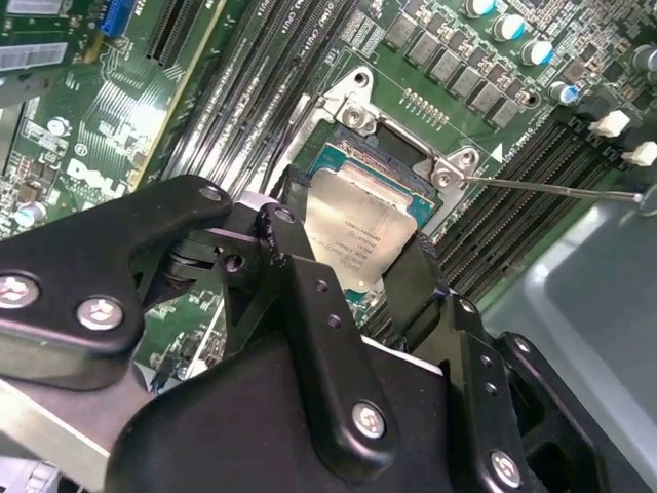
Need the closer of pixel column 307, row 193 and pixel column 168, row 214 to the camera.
Pixel column 168, row 214.
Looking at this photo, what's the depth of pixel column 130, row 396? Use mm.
63 millimeters.
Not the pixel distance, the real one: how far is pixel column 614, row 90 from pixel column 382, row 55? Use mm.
96 millimeters.
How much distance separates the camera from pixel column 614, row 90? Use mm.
164 millimeters.
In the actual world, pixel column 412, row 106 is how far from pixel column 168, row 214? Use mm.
113 millimeters.
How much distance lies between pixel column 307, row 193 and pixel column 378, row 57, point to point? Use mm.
64 millimeters.
